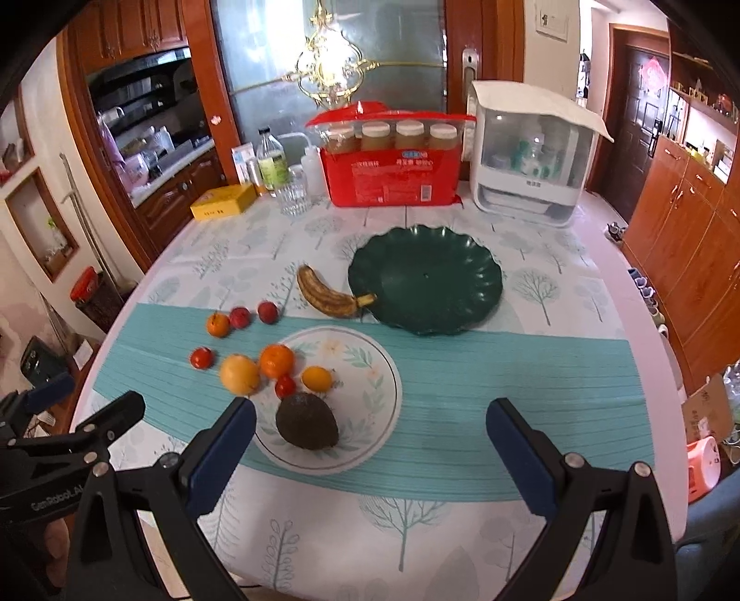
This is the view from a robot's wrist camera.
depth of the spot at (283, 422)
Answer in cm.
Depth: 27.7 cm.

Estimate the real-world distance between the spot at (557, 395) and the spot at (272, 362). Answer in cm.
That's roughly 37.2 cm.

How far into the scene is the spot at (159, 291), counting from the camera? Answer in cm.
It's about 49.9 cm away.

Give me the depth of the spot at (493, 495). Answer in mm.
Its depth is about 244 mm.

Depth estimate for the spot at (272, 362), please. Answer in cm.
The spot at (272, 362) sits about 33.5 cm away.

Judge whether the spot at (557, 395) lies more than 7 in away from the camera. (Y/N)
Y

